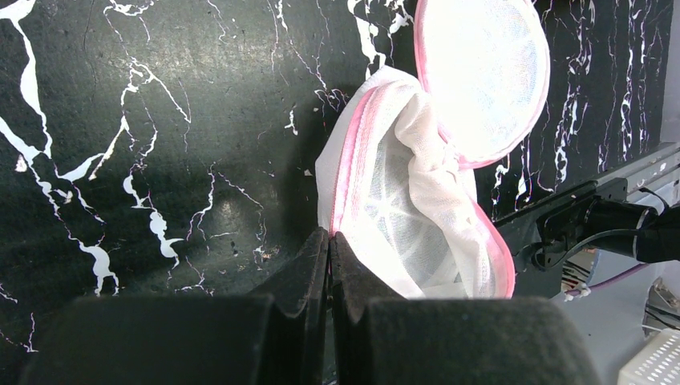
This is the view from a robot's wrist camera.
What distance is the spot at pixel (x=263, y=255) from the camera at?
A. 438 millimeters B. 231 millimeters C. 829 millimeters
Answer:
B
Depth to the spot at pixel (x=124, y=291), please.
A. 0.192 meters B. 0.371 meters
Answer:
A
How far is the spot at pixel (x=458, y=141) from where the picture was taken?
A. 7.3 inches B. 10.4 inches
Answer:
B
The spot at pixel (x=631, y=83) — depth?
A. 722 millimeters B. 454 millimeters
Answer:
B
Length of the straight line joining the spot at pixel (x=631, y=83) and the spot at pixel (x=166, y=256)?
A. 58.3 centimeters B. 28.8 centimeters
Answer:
A
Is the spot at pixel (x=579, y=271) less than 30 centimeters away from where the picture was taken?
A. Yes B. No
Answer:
B
